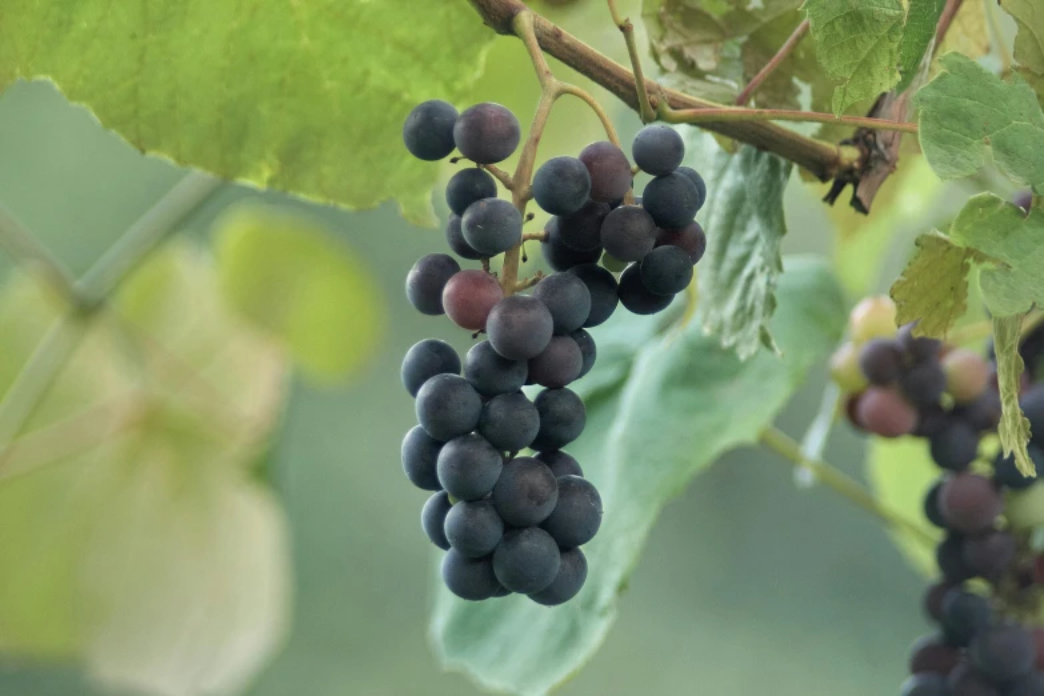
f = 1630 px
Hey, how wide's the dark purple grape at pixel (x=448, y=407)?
0.6 inches.

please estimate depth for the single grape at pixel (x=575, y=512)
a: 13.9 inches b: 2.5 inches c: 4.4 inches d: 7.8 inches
a

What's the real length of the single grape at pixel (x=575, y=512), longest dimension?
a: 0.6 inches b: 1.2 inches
a

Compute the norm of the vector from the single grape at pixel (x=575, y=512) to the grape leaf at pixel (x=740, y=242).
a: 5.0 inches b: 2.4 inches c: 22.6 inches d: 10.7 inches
a

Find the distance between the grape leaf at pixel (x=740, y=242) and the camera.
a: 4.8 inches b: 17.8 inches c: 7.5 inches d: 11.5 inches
b

